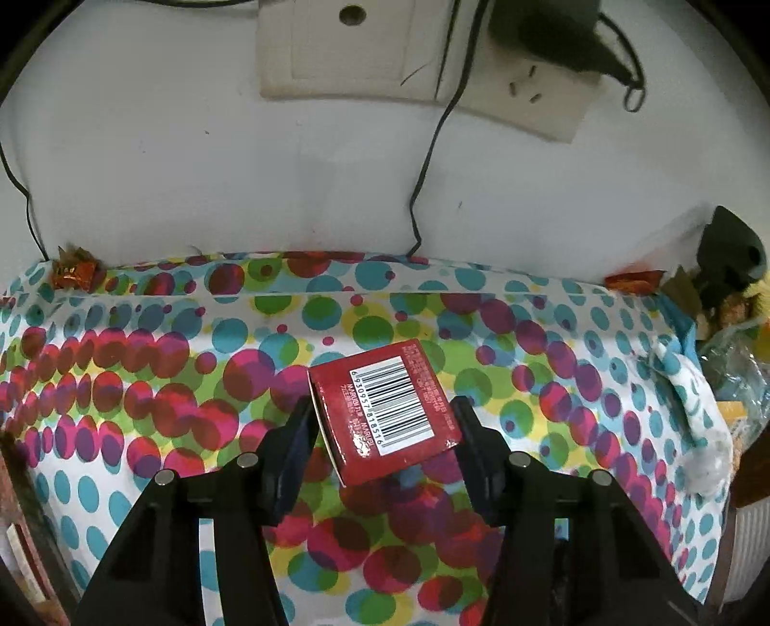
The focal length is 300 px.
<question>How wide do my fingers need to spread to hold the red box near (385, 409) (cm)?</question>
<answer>Close to 4.6 cm.</answer>
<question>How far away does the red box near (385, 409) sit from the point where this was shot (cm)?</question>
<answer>About 10.0 cm.</answer>
